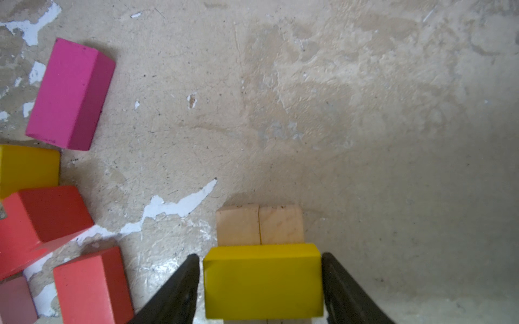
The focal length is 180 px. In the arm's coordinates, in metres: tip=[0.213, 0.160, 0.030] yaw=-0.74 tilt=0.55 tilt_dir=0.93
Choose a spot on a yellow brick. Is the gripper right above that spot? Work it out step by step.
Yellow brick: pixel (263, 281)
Spot straight below the gripper: (256, 265)
Error right in the image: about 0.003 m
Error up in the image: about -0.002 m
Image right, in the arm's axes = (cos(yaw), sin(yaw)) = (cos(-0.74), sin(-0.74)) = (0.738, -0.674)
Image up, in the arm's axes = (-sin(yaw), cos(yaw)) = (0.674, 0.738)
Move = error right * image right + error up * image up = 0.003 * (0.738, -0.674) + (-0.002) * (0.674, 0.738) = (0.001, -0.003) m
Target = tip + move = (0.213, 0.160) + (0.001, -0.003) = (0.214, 0.157) m
Length of the move = sqrt(0.001^2 + (-0.003)^2) = 0.003 m
Lined up (within 0.02 m)? 0.003 < 0.02, so yes
